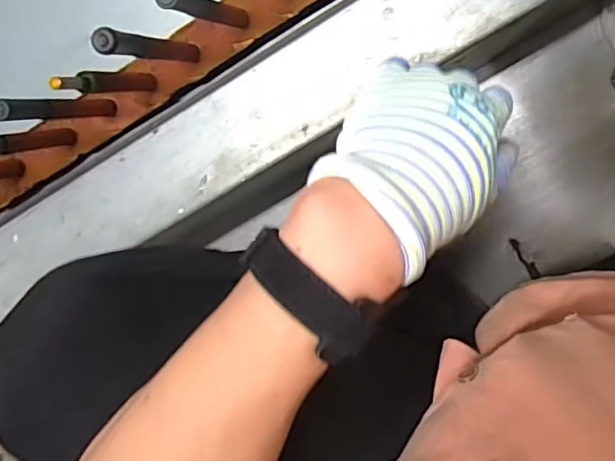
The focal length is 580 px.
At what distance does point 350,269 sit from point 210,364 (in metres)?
0.075

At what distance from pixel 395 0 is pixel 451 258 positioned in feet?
1.062

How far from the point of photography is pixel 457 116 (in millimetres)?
295

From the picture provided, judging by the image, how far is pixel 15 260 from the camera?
62.5 centimetres

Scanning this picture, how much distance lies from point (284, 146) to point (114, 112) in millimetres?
162

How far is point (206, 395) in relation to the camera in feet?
0.887

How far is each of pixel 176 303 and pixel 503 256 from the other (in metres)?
0.432

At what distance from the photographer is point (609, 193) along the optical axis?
654 millimetres

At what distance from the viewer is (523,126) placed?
651mm

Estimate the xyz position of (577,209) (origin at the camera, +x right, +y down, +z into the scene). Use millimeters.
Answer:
(328, -27, 670)

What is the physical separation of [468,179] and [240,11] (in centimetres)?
28.6

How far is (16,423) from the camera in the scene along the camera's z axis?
0.322 metres

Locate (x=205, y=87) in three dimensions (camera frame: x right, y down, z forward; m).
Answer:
(-0.094, -0.138, 0.542)

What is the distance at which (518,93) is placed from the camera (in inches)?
25.51

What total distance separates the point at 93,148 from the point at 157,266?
24.4 centimetres

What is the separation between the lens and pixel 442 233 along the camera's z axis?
27.8cm

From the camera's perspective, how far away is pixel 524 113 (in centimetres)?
65.2

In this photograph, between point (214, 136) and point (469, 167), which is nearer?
point (469, 167)

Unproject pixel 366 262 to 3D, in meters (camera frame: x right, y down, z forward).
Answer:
(0.027, 0.012, 0.260)
